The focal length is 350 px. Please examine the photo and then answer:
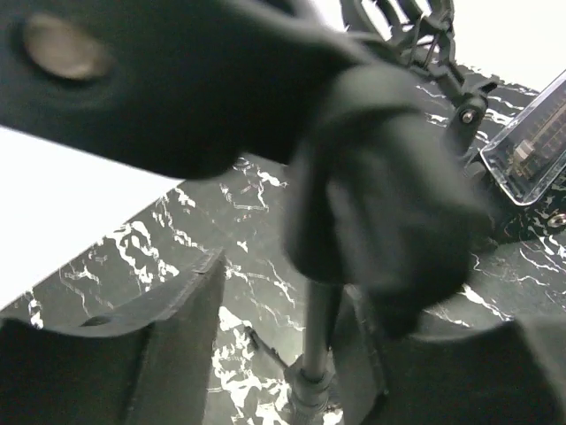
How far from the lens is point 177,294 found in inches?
3.66

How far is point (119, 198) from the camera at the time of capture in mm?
405

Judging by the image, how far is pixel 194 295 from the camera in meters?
0.095

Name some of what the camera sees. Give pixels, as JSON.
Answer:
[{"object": "blurred black clip", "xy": [390, 212]}]

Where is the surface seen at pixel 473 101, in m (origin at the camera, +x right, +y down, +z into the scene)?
(0.125, -0.072, 0.218)

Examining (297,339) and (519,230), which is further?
(519,230)

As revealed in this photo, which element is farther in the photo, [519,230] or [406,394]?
[519,230]

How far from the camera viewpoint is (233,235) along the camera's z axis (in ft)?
1.332

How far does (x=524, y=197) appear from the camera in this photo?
335 millimetres

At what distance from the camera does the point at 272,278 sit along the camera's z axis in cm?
37.2

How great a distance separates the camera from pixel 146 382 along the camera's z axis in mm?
61

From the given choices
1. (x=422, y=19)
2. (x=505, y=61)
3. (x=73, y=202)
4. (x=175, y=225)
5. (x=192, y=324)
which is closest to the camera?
(x=192, y=324)

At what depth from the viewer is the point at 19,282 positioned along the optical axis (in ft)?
1.199

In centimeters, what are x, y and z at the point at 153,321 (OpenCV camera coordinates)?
(-2.6, 2.2, 7.2)

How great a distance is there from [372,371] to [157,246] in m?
0.365

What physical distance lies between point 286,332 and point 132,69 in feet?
1.027

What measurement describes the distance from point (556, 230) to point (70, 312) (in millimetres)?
535

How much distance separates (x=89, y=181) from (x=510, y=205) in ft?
1.427
